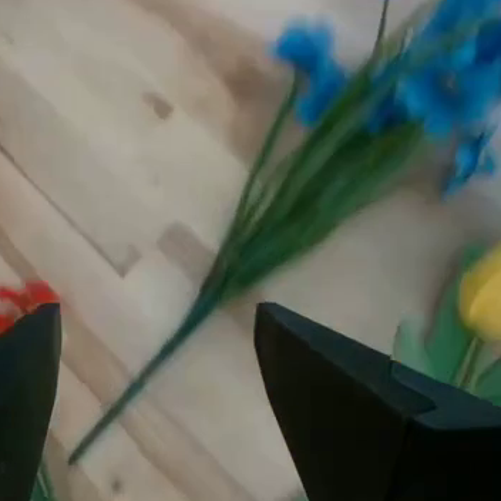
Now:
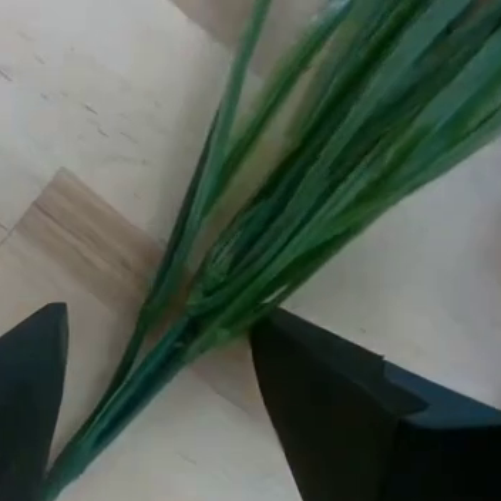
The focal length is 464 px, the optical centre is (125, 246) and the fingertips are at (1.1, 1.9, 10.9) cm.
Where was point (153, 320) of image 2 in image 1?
[209, 283]
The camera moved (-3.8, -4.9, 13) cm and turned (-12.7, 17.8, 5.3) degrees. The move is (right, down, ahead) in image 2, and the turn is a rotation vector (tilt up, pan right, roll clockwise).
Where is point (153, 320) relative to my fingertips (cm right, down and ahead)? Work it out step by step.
Same point in image 1: (209, 283)
Lens distortion: small
Without the rotation = (209, 283) rotated by (12.7, -17.8, -5.3) degrees = (62, 178)
Disparity in y = 178 - 320 = -142 px
Pixels from centre = 178 - 246 = -68 px
Depth = (focal length × move down - pixels from centre × move ahead) / disparity = (464 × (-4.9) - (-68) × 13) / (-142) = (-2273.6 - (-884)) / (-142) = -1389.6 / (-142) = 9.8 cm
Right of the camera = (x - centre x) × depth / focal length = (153 - 125) × 9.8 / 464 = 0.6 cm
Down from the camera = (y - centre y) × depth / focal length = (320 - 246) × 9.8 / 464 = 1.6 cm
Offset = (right, down, depth) - fingertips = (0.6, 1.6, 9.8) - (1.1, 1.9, 10.9) = (-0.5, -0.3, -1.1) cm
Would closing now pinch that exact spot? yes
